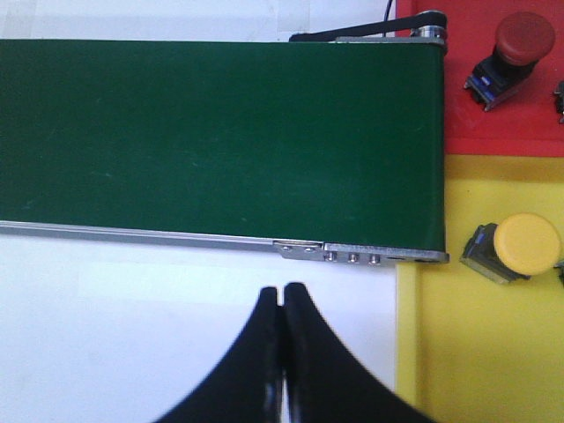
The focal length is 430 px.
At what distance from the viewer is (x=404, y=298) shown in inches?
12.12

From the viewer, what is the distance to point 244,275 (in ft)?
1.168

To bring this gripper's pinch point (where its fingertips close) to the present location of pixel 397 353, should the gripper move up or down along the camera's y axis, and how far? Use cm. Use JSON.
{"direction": "down", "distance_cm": 7.3}

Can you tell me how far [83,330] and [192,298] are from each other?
93 mm

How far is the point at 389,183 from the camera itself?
290 mm

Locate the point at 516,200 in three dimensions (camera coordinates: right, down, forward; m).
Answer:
(0.187, -0.001, 0.345)

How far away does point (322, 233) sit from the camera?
0.286 m

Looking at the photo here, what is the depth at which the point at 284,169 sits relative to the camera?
300mm

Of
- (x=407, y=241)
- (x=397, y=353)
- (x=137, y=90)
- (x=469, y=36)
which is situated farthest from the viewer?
(x=469, y=36)

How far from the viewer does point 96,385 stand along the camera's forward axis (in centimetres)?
34.5

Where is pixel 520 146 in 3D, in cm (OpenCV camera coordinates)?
(17.9, -4.0, 32.4)

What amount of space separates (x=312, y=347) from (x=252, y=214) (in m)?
0.215

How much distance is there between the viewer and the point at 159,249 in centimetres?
36.8

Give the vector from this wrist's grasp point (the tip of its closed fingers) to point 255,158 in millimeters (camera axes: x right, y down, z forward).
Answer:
(-20, -62, 187)

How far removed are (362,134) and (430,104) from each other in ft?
0.166

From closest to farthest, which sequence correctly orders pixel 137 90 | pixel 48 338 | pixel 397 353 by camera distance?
pixel 397 353 → pixel 137 90 → pixel 48 338

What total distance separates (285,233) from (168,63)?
158 mm

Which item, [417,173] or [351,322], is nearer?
[417,173]

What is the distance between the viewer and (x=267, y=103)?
0.313 meters

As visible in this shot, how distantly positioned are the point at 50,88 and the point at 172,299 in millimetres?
189

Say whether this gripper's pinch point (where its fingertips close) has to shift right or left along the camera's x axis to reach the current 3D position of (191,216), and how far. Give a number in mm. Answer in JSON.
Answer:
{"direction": "left", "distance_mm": 63}

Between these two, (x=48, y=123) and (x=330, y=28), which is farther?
(x=330, y=28)

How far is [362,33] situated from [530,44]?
0.373 feet

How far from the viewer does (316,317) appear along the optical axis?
0.094m

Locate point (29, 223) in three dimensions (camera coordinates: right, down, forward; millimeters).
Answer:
(-176, 16, 309)

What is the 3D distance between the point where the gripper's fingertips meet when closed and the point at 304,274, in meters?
0.238

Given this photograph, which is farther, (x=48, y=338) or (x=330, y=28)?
(x=330, y=28)
